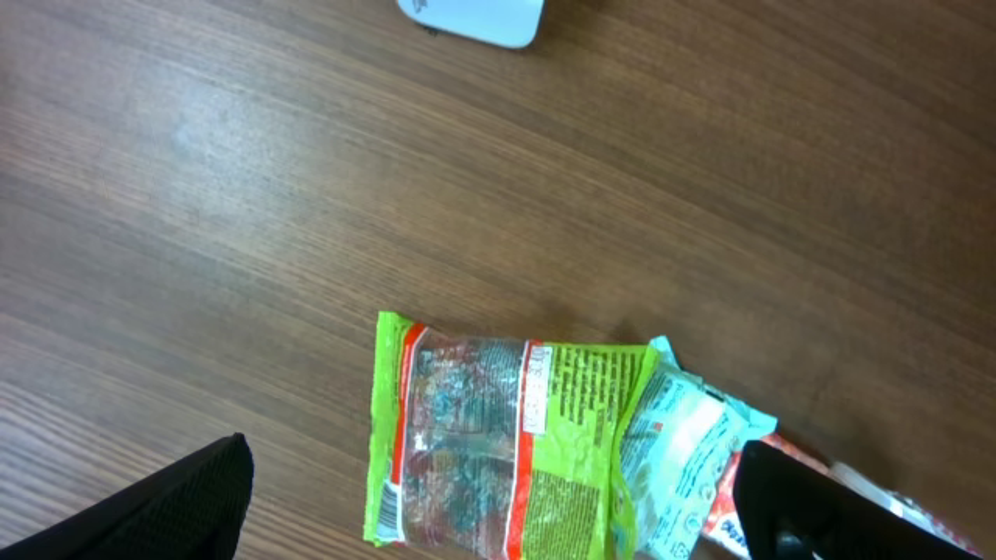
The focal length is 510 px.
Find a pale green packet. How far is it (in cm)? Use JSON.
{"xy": [503, 413], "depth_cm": 27.1}
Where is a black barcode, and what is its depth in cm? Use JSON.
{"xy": [389, 521], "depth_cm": 28.2}
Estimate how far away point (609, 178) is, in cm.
32.6
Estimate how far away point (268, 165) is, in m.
0.32
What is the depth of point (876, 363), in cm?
32.5
